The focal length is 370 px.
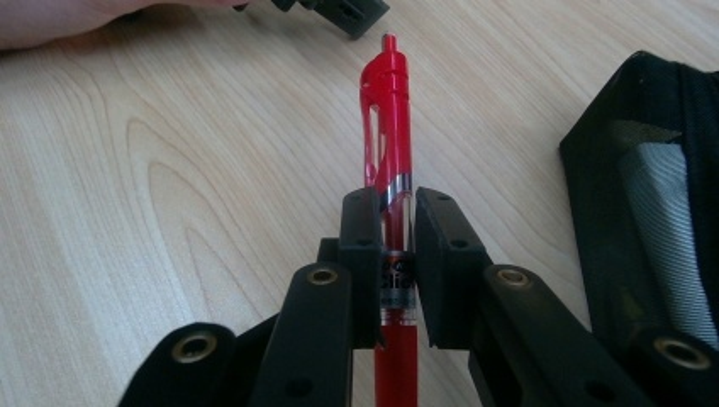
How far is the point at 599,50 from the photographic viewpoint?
0.22 meters

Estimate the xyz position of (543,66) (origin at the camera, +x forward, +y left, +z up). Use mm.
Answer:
(211, -106, 78)

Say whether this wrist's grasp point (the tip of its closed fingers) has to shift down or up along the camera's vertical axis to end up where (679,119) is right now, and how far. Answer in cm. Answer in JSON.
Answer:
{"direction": "up", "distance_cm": 3.1}

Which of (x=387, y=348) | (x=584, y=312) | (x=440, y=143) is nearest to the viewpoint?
(x=387, y=348)

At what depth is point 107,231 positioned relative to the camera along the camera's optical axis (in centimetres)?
15.5

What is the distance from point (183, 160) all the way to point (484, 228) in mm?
142

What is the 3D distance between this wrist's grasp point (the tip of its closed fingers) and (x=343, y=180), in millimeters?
64

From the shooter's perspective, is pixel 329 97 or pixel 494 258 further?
pixel 329 97

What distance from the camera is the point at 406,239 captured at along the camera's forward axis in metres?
0.10

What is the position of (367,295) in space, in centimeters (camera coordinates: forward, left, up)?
(8.0, -0.2, -2.0)

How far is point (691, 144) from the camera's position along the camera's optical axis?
0.10m

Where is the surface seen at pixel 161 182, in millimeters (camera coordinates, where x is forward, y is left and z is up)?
(167, 89, 9)

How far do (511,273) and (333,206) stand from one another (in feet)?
0.34

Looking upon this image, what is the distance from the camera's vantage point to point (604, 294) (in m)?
0.14

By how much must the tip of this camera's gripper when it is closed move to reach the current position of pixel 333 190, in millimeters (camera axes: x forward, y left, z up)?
(57, 21, 12)

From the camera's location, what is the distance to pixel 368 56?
0.21 m

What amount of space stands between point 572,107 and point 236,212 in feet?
0.60

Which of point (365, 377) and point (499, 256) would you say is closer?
point (365, 377)

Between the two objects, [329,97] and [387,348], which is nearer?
[387,348]

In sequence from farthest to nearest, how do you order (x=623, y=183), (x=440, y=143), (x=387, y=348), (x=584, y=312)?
1. (x=440, y=143)
2. (x=584, y=312)
3. (x=623, y=183)
4. (x=387, y=348)

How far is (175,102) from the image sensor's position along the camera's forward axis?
0.18 metres

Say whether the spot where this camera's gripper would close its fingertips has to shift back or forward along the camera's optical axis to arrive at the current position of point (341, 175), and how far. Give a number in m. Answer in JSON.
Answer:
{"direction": "forward", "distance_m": 0.061}

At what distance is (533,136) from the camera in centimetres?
18.9

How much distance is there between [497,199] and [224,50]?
0.538 feet

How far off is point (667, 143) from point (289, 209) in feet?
0.45

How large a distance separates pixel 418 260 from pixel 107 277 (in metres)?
0.13

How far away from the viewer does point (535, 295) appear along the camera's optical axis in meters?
0.07
